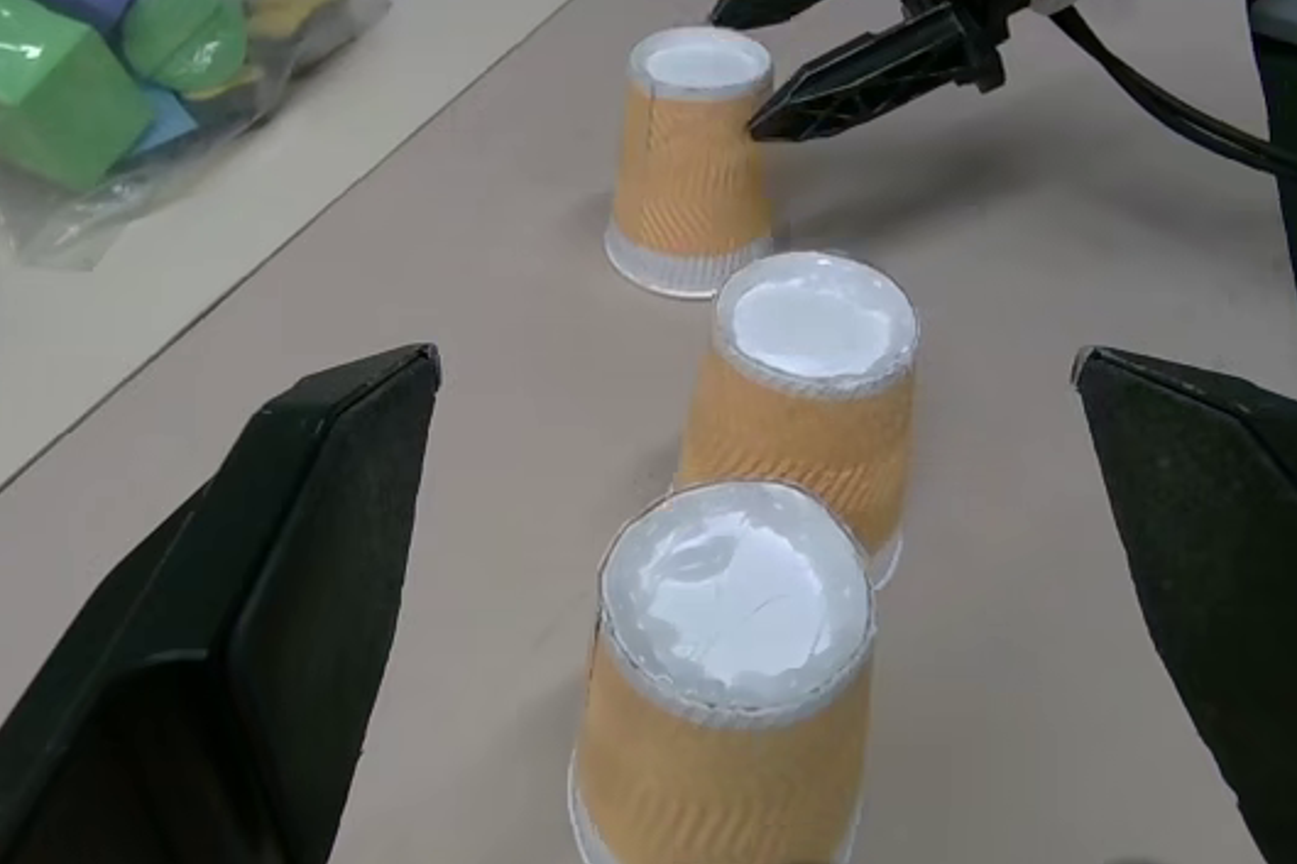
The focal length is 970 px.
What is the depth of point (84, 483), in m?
0.29
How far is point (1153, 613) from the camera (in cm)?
8.8
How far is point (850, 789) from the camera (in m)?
0.20
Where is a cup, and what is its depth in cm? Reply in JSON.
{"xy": [725, 725], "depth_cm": 16.4}
